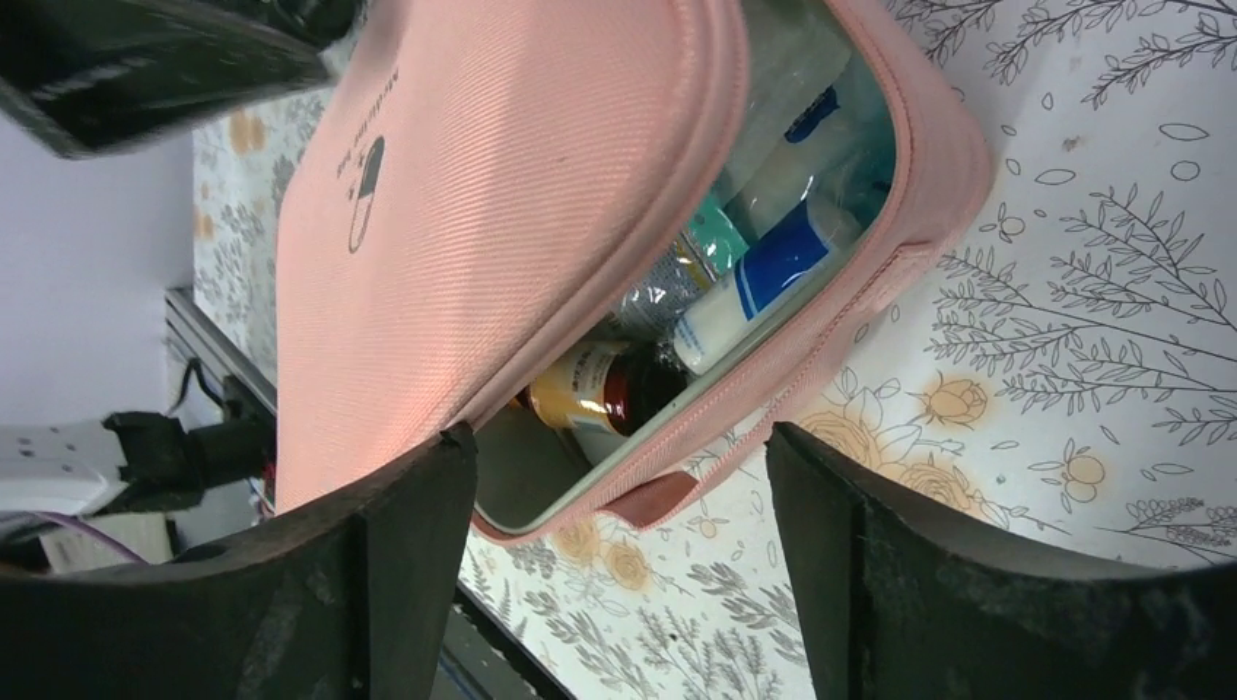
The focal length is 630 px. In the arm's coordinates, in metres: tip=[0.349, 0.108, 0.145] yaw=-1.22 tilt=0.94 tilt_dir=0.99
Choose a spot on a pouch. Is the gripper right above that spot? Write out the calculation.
Pouch: at (474, 175)
Where the gripper would land: (821, 364)
Error right in the picture ≈ -0.041 m
Error up in the picture ≈ 0.062 m
Picture right, in the arm's axes = (cos(yaw), sin(yaw)) = (cos(-1.22), sin(-1.22)) = (0.344, -0.939)
Picture up, in the arm's axes = (-sin(yaw), cos(yaw)) = (0.939, 0.344)
Move = error right · picture right + error up · picture up = -0.041 · (0.344, -0.939) + 0.062 · (0.939, 0.344) = (0.044, 0.060) m
Goal = tip + move = (0.349, 0.108) + (0.044, 0.060) = (0.393, 0.168) m
Length of the move = √(0.044² + 0.060²) = 0.074 m
Lined up (within 0.02 m)? 0.074 ≥ 0.02, so no
